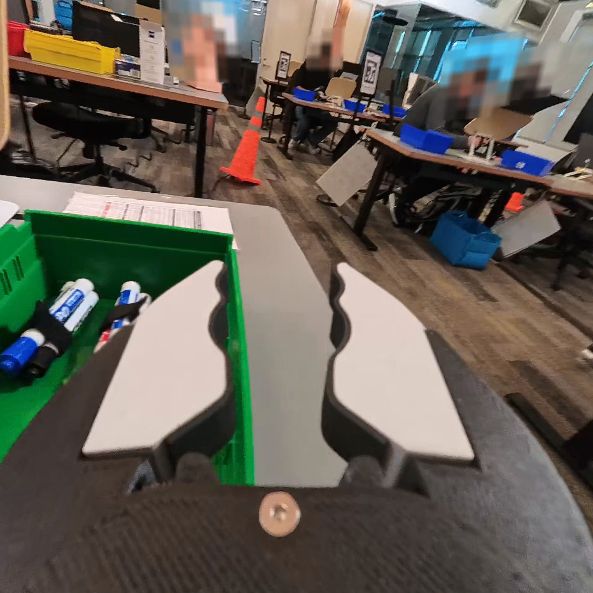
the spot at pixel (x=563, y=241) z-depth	2.831 m
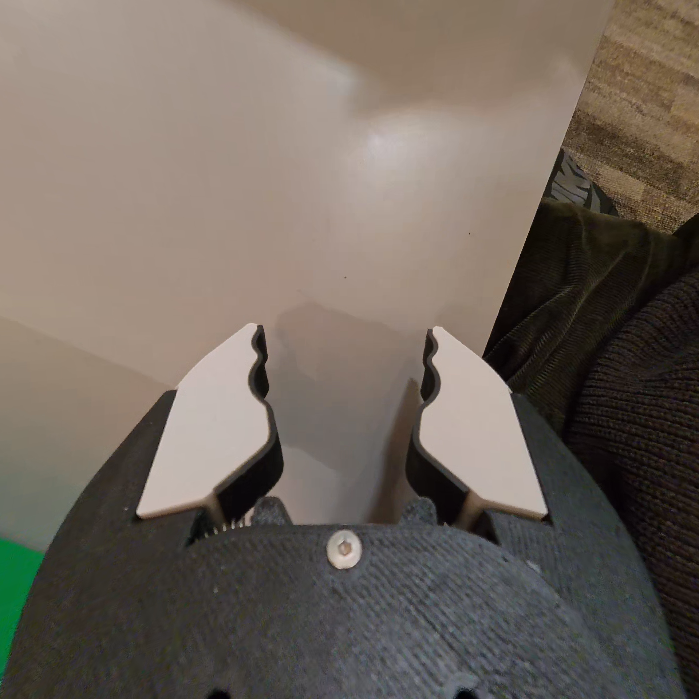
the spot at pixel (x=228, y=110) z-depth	0.171 m
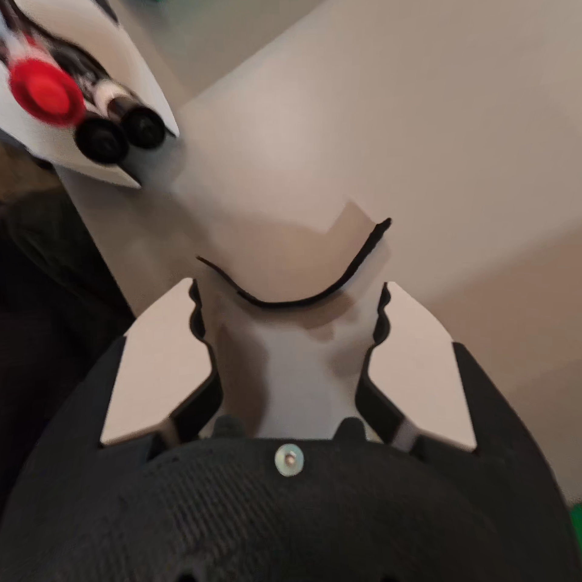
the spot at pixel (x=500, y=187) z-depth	0.158 m
